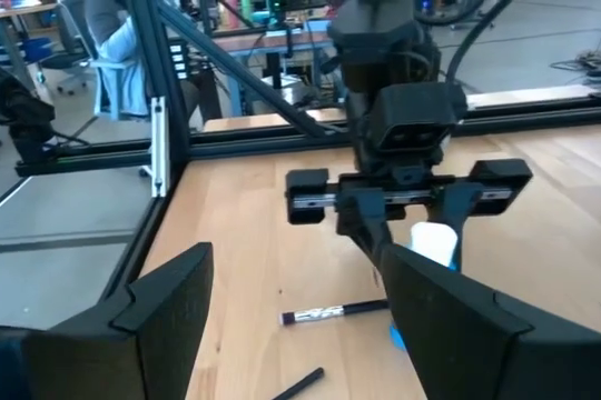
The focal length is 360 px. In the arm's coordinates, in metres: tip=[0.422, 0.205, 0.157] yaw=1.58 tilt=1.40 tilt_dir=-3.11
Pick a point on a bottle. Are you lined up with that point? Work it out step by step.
Bottle: pixel (433, 237)
Where the gripper would land if it went straight down: below the picture
Gap right in the picture ≈ 0.082 m
Gap up in the picture ≈ 0.094 m
Picture right, in the arm's axes = (cos(yaw), sin(yaw)) = (cos(1.58), sin(1.58)) = (-0.009, 1.000)
Picture up, in the arm's axes = (-sin(yaw), cos(yaw)) = (-1.000, -0.009)
Move = gap right × picture right + gap up × picture up = 0.082 × (-0.009, 1.000) + 0.094 × (-1.000, -0.009) = (-0.095, 0.081) m
Target = tip + move = (0.422, 0.205) + (-0.095, 0.081) = (0.327, 0.286) m
Length of the move = √((-0.095)² + 0.081²) = 0.125 m
Lined up (within 0.02 m)? 0.125 ≥ 0.02, so no
